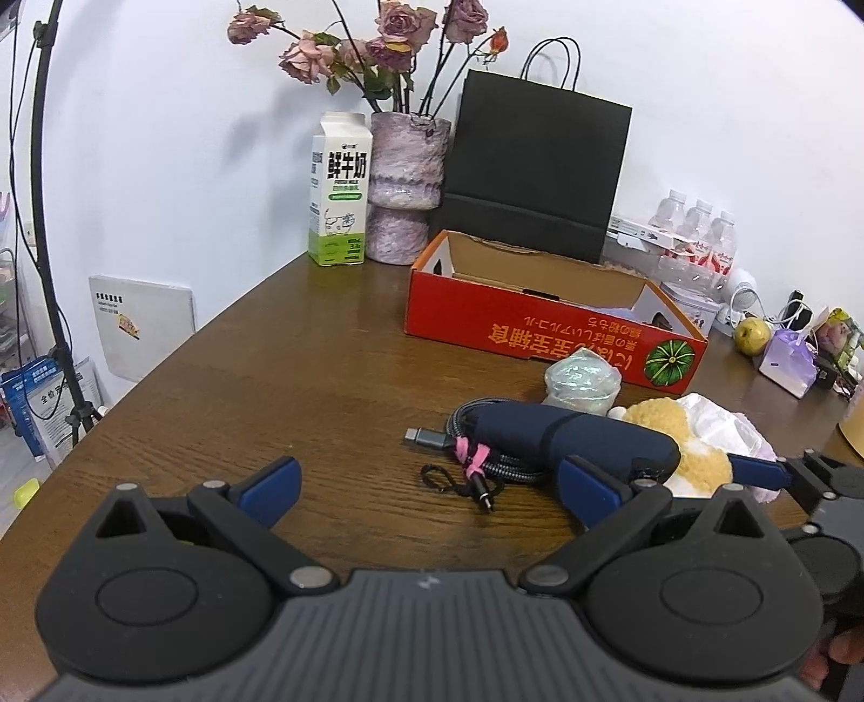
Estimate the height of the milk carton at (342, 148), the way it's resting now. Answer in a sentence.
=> Its top is 21.8cm up.
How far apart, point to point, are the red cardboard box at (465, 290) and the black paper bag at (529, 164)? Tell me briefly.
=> Approximately 28.4cm.
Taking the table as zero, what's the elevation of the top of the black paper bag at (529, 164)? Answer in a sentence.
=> It reaches 30.7cm.
